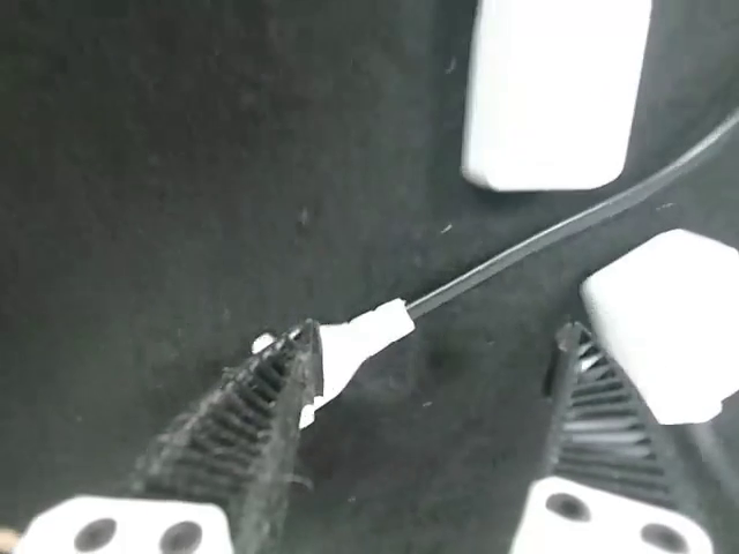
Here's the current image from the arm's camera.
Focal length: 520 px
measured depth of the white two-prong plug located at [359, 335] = 13.8cm
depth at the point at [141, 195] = 12.2cm
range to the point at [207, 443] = 9.1cm
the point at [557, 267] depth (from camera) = 14.6cm
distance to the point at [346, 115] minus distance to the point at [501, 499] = -4.6cm
